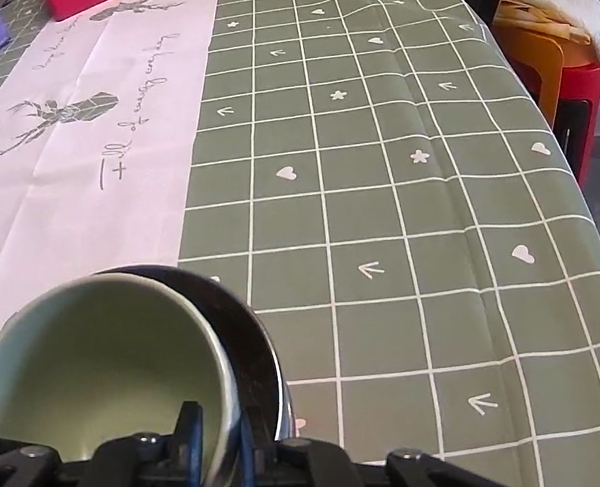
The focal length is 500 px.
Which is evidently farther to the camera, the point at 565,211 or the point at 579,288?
the point at 565,211

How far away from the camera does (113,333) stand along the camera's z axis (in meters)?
0.166

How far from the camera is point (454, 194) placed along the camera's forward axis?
1.128 feet

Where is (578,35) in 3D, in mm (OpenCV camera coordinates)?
(524, -390, 788)

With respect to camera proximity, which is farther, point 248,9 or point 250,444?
point 248,9

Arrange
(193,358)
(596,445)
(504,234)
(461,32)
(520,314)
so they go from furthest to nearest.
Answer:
1. (461,32)
2. (504,234)
3. (520,314)
4. (596,445)
5. (193,358)

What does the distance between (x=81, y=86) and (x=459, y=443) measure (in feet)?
1.700

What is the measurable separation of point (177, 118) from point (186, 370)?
0.332m

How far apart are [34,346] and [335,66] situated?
0.396 metres

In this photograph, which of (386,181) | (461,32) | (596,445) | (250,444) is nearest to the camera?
(250,444)

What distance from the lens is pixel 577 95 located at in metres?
0.894

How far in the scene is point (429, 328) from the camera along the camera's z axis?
279 millimetres

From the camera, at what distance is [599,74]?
0.871 meters

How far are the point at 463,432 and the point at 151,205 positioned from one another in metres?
0.268

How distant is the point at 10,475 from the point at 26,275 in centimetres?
31.4

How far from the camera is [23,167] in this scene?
17.28 inches

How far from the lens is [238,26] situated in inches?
22.12

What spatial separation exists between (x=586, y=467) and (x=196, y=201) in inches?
12.13

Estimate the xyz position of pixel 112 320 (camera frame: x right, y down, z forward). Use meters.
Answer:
(-0.063, 0.026, 0.164)

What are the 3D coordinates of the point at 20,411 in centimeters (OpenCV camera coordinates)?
(-9.5, 5.7, 15.0)

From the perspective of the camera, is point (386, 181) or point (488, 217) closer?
point (488, 217)

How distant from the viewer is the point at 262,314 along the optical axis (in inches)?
11.78

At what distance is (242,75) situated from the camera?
48.1 cm
